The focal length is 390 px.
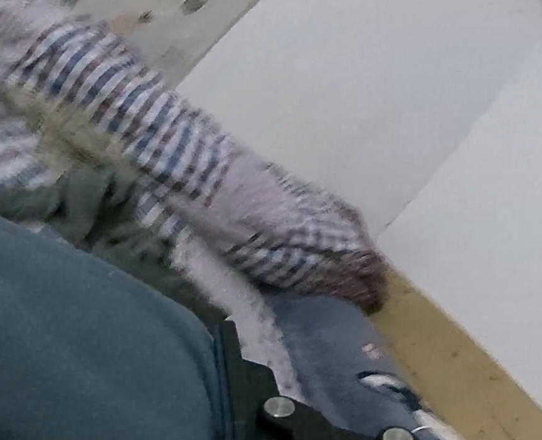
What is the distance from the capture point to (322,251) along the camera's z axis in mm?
1147

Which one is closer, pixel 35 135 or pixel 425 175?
pixel 35 135

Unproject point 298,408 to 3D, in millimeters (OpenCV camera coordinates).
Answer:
(7, 40, 76)

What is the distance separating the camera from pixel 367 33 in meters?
1.490

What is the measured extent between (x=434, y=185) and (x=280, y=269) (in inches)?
37.83

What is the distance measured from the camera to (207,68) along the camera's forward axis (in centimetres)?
139.6

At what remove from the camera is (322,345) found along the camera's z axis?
3.047 feet

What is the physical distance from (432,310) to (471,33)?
4.557 ft

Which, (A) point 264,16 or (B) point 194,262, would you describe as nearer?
(B) point 194,262

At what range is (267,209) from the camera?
3.558 feet

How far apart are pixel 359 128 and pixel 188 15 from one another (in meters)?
0.835

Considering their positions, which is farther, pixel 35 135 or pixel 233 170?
pixel 233 170

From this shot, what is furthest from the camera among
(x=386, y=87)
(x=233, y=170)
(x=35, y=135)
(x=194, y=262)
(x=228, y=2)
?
(x=386, y=87)

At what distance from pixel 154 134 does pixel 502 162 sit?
4.478ft

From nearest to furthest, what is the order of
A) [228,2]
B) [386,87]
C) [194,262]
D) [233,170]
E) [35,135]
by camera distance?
[35,135], [194,262], [233,170], [228,2], [386,87]

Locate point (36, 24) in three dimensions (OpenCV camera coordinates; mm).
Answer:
(-589, -530, 781)

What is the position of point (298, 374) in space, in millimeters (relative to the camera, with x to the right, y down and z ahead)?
(73, 359, 856)

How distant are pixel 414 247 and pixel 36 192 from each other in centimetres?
140.2

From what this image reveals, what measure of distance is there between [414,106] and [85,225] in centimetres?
154.2

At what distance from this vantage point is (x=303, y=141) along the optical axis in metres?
1.551

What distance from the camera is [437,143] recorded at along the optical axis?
5.550 ft

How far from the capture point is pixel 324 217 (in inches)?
46.86

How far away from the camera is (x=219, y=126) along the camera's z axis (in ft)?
4.376
